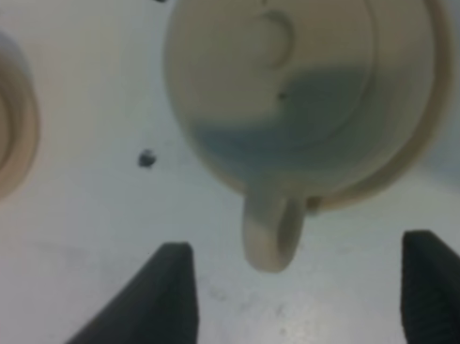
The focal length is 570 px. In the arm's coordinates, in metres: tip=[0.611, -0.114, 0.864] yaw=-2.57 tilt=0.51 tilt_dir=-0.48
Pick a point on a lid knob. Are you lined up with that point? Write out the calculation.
Lid knob: at (271, 38)
Where the gripper would land: (341, 208)
Gap right in the picture ≈ -0.011 m
Gap up in the picture ≈ 0.055 m
Picture right, in the arm's axes = (cos(yaw), sin(yaw)) = (cos(-2.57), sin(-2.57)) = (-0.841, -0.541)
Picture up, in the arm's axes = (-sin(yaw), cos(yaw)) = (0.541, -0.841)
Move = gap right × picture right + gap up × picture up = -0.011 × (-0.841, -0.541) + 0.055 × (0.541, -0.841) = (0.039, -0.040) m
Goal = tip + move = (0.611, -0.114) + (0.039, -0.040) = (0.650, -0.154) m
Distance to move = √(0.039² + (-0.040)²) = 0.056 m
Lined up (within 0.02 m)? 0.056 ≥ 0.02, so no
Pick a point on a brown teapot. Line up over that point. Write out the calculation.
Brown teapot: at (288, 53)
Where the gripper would land: (341, 208)
Gap right in the picture ≈ -0.006 m
Gap up in the picture ≈ 0.050 m
Picture right, in the arm's axes = (cos(yaw), sin(yaw)) = (cos(-2.57), sin(-2.57)) = (-0.841, -0.541)
Picture up, in the arm's axes = (-sin(yaw), cos(yaw)) = (0.541, -0.841)
Move = gap right × picture right + gap up × picture up = -0.006 × (-0.841, -0.541) + 0.050 × (0.541, -0.841) = (0.032, -0.039) m
Goal = tip + move = (0.611, -0.114) + (0.032, -0.039) = (0.643, -0.153) m
Distance to move = √(0.032² + (-0.039)²) = 0.050 m
Lined up already (within 0.02 m)? 0.050 ≥ 0.02, so no
